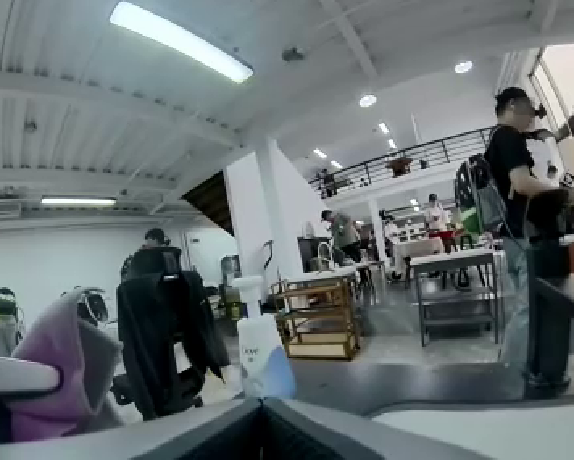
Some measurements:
dispenser (x, y) = (258,347)
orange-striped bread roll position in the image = No orange-striped bread roll visible.
pixel of the cloth = (92,370)
